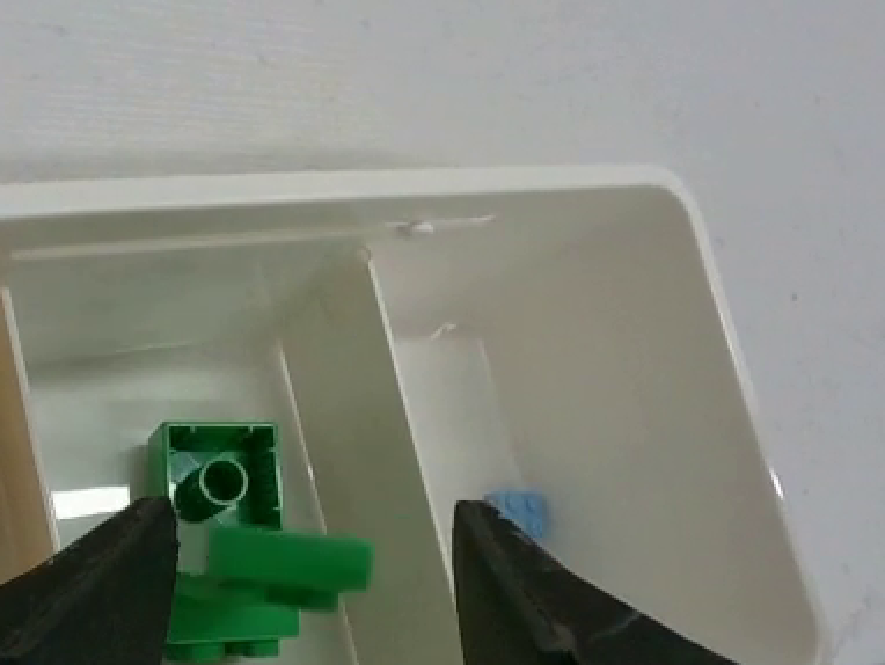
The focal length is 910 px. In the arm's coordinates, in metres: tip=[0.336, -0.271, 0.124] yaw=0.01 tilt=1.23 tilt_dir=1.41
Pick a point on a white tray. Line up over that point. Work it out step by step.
White tray: pixel (635, 200)
Where the gripper would land: (218, 568)
Offset right in the image ≈ 0.101 m
Offset up in the image ≈ 0.099 m
Image right, in the arm's axes = (cos(yaw), sin(yaw)) = (cos(0.01), sin(0.01)) = (1.000, 0.010)
Image up, in the arm's axes = (-sin(yaw), cos(yaw)) = (-0.010, 1.000)
Move = offset right × image right + offset up × image up = 0.101 × (1.000, 0.010) + 0.099 × (-0.010, 1.000) = (0.100, 0.100) m
Target = tip + move = (0.336, -0.271) + (0.100, 0.100) = (0.436, -0.171) m
Length of the move = √(0.100² + 0.100²) = 0.141 m
Lined up already (within 0.02 m)? 0.141 ≥ 0.02, so no
